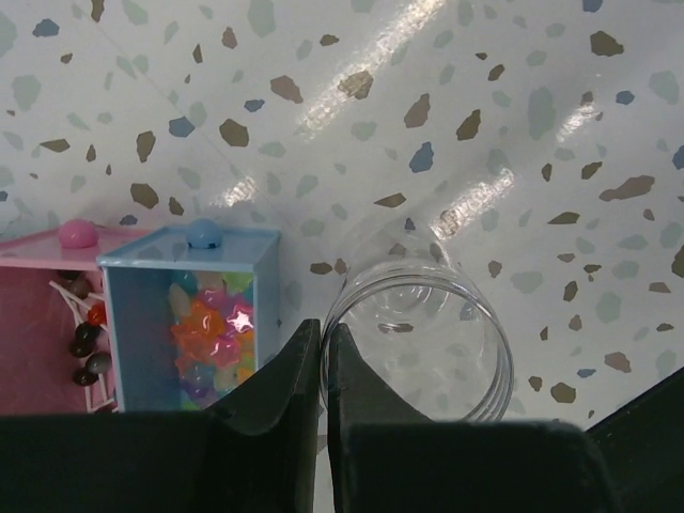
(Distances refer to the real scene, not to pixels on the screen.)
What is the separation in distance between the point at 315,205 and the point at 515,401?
19.1 cm

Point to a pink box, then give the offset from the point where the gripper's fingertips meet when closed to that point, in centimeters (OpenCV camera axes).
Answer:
[43,251], offset (-14.9, -2.9, 6.3)

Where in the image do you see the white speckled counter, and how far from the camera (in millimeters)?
(321, 107), 242 millimeters

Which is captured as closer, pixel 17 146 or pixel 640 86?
pixel 640 86

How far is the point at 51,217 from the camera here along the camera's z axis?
0.27 meters

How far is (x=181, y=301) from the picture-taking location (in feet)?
0.86

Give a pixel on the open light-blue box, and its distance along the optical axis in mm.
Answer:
(186, 251), 209 mm

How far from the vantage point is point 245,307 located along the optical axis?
26.6 cm

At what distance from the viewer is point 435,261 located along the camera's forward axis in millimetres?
263

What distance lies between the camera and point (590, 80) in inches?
9.07

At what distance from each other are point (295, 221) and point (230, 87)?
8.7 centimetres

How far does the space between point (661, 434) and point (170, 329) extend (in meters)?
0.34

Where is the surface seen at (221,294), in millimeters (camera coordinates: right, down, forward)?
(-81, 22, 264)

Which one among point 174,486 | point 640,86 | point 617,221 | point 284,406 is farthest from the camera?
point 617,221

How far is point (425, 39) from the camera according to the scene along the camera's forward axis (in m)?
0.23

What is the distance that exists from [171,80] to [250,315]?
0.487 feet

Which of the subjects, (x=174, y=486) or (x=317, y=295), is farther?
(x=317, y=295)

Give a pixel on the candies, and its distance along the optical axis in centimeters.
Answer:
(208, 331), 26.8 centimeters

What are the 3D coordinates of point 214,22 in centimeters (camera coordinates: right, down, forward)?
(-7.6, -13.3, 23.2)

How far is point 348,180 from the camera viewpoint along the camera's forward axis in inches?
9.93

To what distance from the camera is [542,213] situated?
252 mm

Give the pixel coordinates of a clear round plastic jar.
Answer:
(422, 342)
